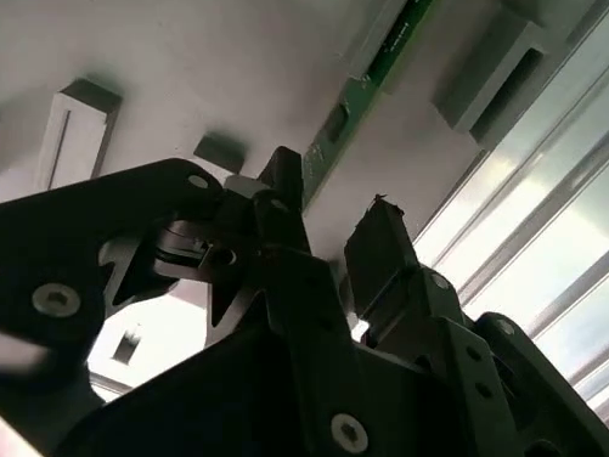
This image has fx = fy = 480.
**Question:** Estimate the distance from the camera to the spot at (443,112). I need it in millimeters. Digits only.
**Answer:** 156

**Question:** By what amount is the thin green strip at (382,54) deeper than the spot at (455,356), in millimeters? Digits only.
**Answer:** 47

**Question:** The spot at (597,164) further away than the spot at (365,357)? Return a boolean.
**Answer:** True

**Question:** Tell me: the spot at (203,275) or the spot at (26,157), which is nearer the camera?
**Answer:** spot at (203,275)

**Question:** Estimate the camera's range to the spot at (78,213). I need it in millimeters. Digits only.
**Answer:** 86

